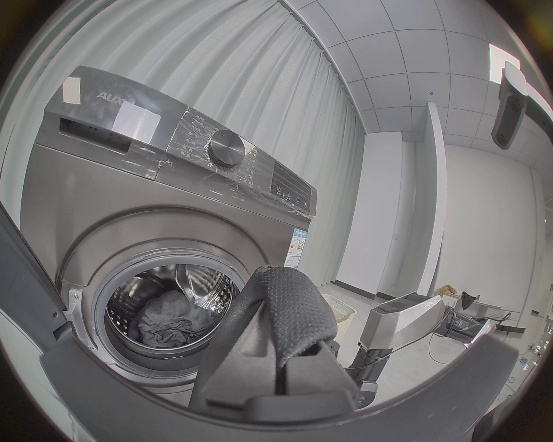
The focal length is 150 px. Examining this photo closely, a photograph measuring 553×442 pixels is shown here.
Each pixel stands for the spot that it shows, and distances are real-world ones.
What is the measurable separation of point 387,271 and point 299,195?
2.462 metres

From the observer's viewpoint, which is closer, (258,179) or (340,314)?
(258,179)

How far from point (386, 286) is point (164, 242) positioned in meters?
2.753

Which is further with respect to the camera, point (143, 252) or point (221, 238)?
point (221, 238)

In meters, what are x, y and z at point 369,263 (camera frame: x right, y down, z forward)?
(1.442, 0.673, 2.023)

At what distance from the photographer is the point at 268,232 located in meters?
0.316

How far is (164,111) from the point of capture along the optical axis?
5.69 inches

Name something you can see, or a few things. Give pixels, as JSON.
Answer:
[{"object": "cloth", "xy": [294, 305]}]

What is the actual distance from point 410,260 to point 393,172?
1.450 meters

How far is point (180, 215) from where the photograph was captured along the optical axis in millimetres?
201

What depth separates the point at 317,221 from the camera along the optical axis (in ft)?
5.029

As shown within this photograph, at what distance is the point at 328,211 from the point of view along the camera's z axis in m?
1.649

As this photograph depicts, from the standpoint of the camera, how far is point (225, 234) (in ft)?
0.851

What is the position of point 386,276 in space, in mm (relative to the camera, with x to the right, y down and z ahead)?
(1730, 880, 1930)

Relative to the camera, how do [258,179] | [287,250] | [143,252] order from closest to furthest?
[143,252]
[258,179]
[287,250]

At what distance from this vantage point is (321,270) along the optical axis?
185.7 cm

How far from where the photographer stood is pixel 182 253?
0.207 meters

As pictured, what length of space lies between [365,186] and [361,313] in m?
1.966
